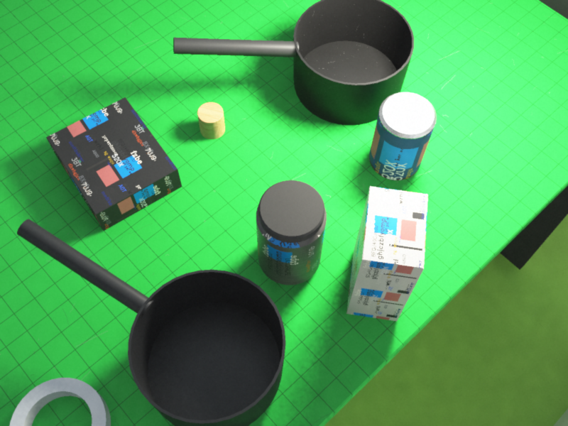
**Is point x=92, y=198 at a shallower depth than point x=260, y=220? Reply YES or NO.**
NO.

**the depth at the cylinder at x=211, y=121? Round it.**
90 cm.

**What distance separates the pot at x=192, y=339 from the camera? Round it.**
79 cm.

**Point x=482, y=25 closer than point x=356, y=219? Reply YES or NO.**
NO.

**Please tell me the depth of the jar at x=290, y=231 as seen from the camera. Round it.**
71 cm.

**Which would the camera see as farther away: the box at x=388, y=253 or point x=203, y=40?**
Point x=203, y=40.

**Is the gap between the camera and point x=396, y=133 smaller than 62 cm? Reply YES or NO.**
NO.

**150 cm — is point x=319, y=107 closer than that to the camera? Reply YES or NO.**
YES.

